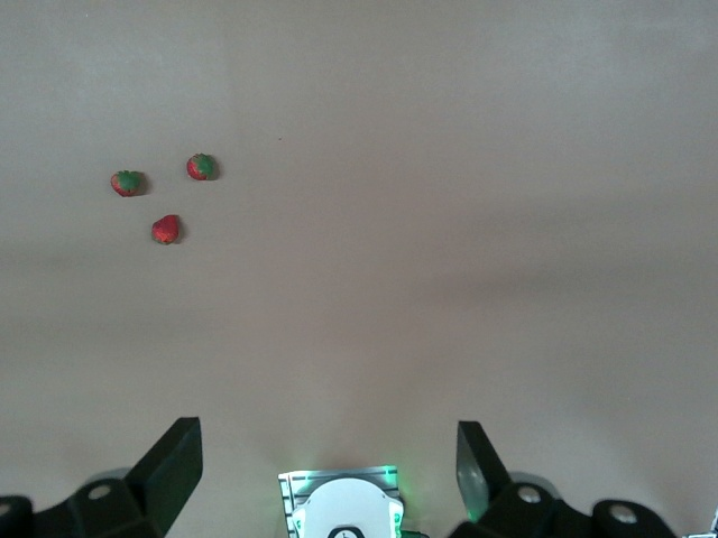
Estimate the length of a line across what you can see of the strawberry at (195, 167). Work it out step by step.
Physical size ≈ 3.3 cm
Edges: (186, 167), (214, 167)
Size in the image = 214 - 186 = 28 px
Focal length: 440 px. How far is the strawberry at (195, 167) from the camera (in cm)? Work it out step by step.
Depth = focal length · physical size / size in the image = 440 · 3.3 / 28 = 51.9 cm
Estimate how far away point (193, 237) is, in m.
0.580
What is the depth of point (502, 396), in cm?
67.7
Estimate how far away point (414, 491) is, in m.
0.736
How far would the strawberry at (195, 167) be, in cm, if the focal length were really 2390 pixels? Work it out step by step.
Depth = focal length · physical size / size in the image = 2390 · 3.3 / 28 = 281.7 cm
